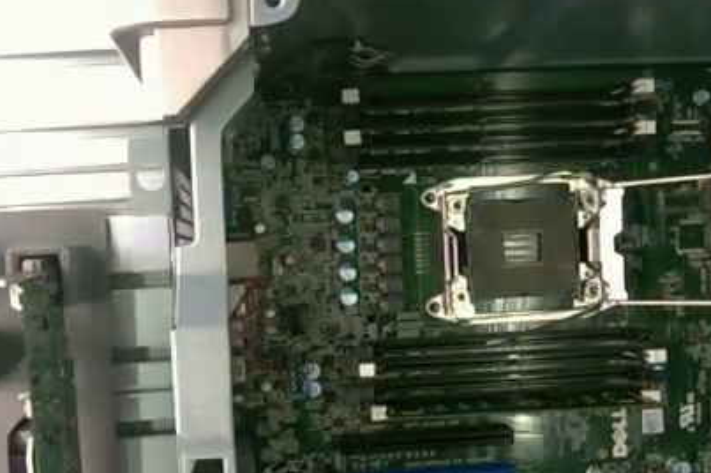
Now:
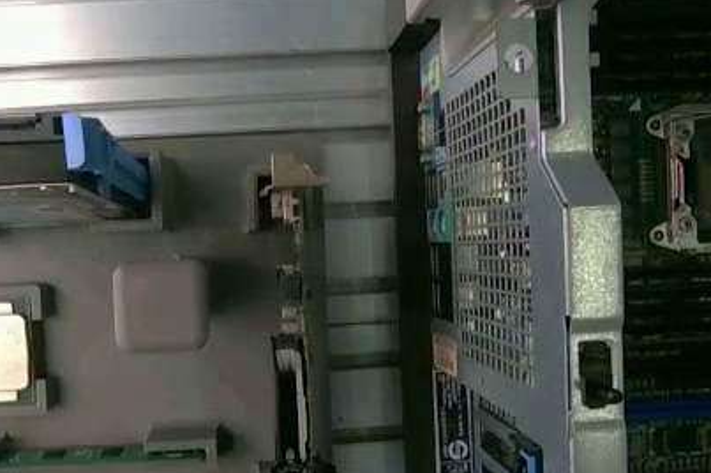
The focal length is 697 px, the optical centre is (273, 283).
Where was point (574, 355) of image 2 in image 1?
out of view
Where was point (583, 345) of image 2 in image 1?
[195, 463]
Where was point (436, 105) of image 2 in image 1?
hidden
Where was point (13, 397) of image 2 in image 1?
out of view
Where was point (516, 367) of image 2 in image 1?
hidden
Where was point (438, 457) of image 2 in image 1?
out of view
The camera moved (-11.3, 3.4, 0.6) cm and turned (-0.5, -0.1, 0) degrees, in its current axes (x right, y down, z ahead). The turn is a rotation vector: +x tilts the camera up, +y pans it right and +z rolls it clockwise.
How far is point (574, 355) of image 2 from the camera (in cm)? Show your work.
Same point in image 1: out of view, so can't triangulate
Depth ≈ 20.1 cm
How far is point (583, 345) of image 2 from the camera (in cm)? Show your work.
Same point in image 1: (195, 463)
Lens distortion: small
Without the rotation = (195, 463) rotated by (0.5, 0.1, 0) degrees = (196, 456)
Shift in x = 196 − 583 = -387 px
Pixels from centre = 196 − 273 = -77 px
Depth = (focal length × move right − pixels from centre × move ahead) ÷ shift = (697 × (-11.3) − (-77) × 0.6) ÷ (-387) = (-7876.1 − (-46.2)) ÷ (-387) = -7829.9 ÷ (-387) = 20.2 cm
